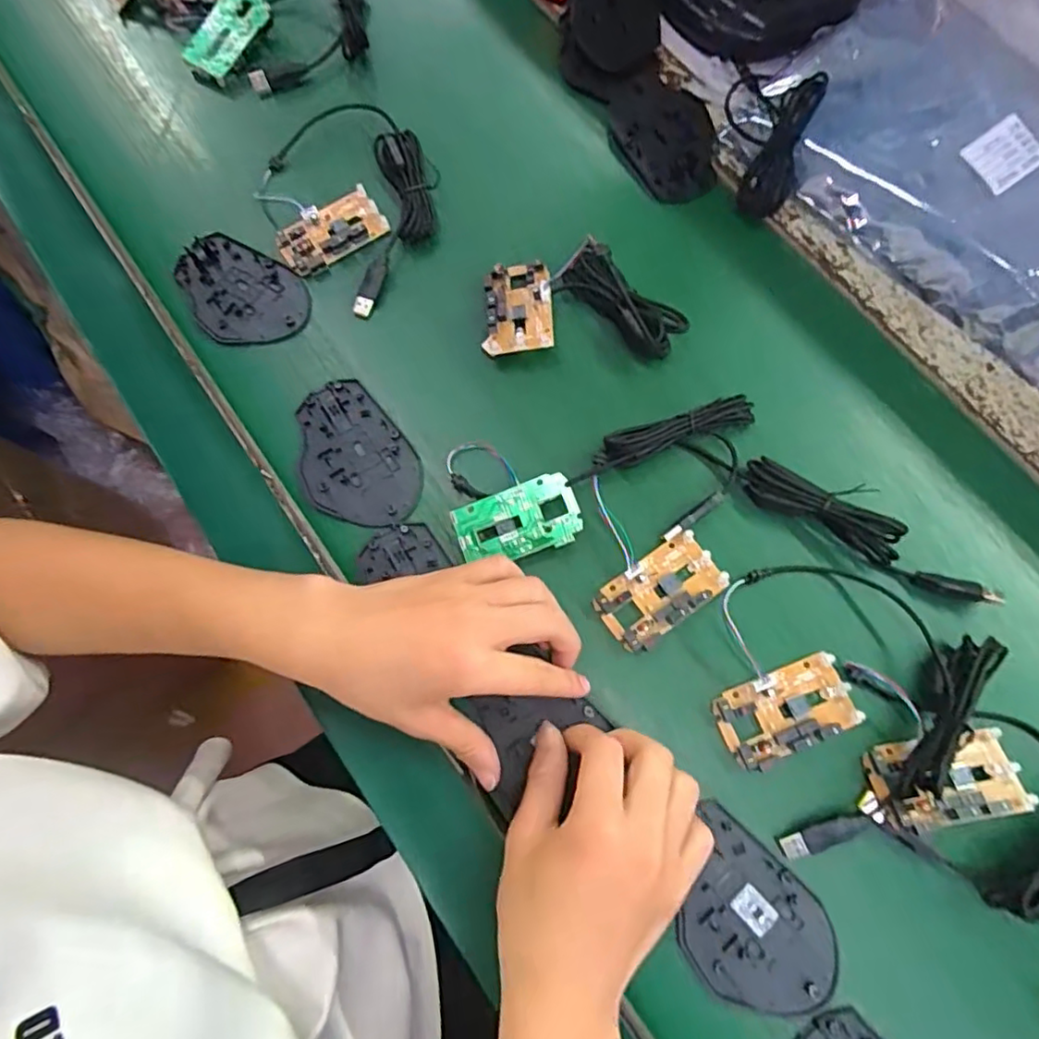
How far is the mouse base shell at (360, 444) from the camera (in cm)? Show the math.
Opposite edges: (357, 380), (357, 526)
Actual size ≈ 9.8 cm
Size in the image = 526 − 380 = 146 px
Focal length ≈ 610 px
Depth = focal length × actual size ÷ size in the image = 610 × 9.8 ÷ 146 = 40.9 cm
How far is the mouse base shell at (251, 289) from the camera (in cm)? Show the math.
Opposite edges: (177, 284), (306, 284)
Actual size ≈ 9.5 cm
Size in the image = 306 − 177 = 129 px
Depth = focal length × actual size ÷ size in the image = 610 × 9.5 ÷ 129 = 44.9 cm
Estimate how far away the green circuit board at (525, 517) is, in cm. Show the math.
Opposite edges: (458, 543), (577, 501)
Actual size ≈ 8.1 cm
Size in the image = √((577 − 458)² + (543 − 501)²) = 126 px
Depth = focal length × actual size ÷ size in the image = 610 × 8.1 ÷ 126 = 39.2 cm
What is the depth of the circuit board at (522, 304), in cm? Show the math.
Opposite edges: (518, 264), (518, 354)
Actual size ≈ 6.3 cm
Size in the image = 354 − 264 = 90 px
Depth = focal length × actual size ÷ size in the image = 610 × 6.3 ÷ 90 = 42.7 cm
